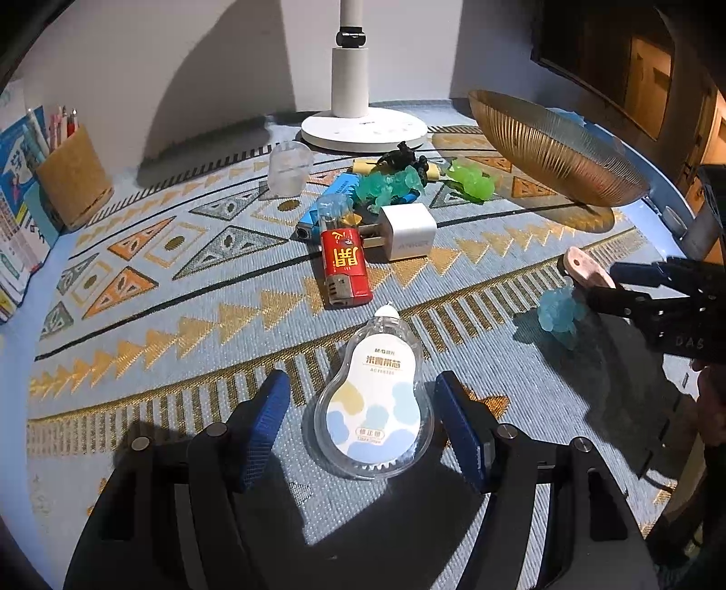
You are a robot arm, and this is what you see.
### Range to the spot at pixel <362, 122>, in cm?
29.0 cm

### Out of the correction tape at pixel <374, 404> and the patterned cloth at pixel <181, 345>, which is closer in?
the correction tape

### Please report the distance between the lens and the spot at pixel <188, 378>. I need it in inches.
4.7 in

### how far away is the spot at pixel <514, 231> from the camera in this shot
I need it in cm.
19.4 cm

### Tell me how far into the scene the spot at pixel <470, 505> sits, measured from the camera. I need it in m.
0.087 m

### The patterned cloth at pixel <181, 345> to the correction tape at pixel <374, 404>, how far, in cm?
10.8 cm

